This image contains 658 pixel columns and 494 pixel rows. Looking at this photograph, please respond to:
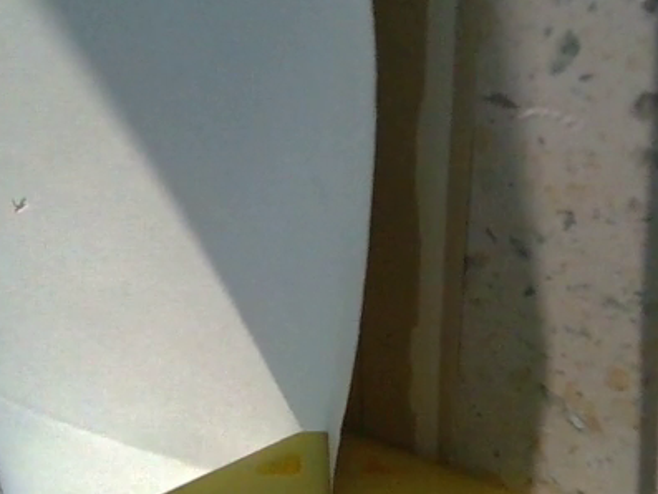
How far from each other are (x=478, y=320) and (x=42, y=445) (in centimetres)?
12.0

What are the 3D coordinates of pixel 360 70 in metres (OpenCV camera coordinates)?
(0.003, -0.019, 0.069)

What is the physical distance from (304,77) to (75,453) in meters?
0.107

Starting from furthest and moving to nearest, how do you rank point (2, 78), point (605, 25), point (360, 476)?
1. point (2, 78)
2. point (360, 476)
3. point (605, 25)

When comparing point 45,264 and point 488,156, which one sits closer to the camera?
point 488,156

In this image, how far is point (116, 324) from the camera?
0.115 meters

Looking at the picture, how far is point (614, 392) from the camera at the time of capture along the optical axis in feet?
0.202

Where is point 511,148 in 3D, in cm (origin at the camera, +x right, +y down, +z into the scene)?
(1.7, -0.9, 6.1)

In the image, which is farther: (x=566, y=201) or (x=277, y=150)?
(x=277, y=150)

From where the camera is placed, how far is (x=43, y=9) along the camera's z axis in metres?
0.098

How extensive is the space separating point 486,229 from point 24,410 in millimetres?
125

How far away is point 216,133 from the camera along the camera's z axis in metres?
0.086

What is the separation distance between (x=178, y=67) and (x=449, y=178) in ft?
0.136

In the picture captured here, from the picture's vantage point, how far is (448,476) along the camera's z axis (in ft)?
0.250

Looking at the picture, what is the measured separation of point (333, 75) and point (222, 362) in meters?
0.051

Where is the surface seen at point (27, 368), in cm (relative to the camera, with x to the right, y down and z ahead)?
(-6.5, 2.6, 14.0)

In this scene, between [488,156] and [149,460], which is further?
[149,460]

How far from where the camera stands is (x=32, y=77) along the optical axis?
10.5 centimetres

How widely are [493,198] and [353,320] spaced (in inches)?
1.06

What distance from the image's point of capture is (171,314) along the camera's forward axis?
0.105 m

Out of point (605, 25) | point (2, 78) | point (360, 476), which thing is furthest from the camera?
point (2, 78)

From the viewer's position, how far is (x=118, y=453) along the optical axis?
0.132 metres

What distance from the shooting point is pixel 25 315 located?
0.133 m
